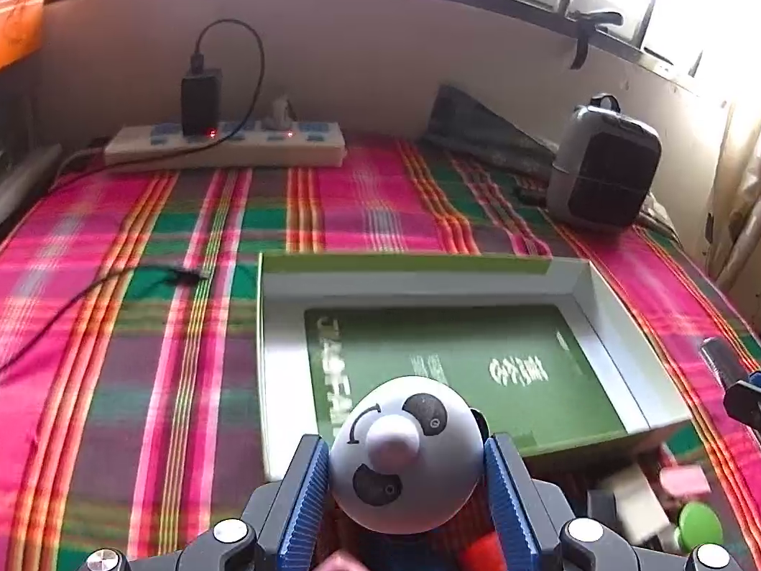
Q1. If a function returns true when its first argument is farther from the camera, does `check(the panda ball, the power strip)` return true?
A1. No.

Q2. Would the panda ball need a longer hook than the power strip to pull it in to the camera?
A2. No.

Q3. A scanner reads this picture one horizontal line at a time, beginning with the bottom line. Which of the panda ball or the power strip does it reach first?
A3. The panda ball.

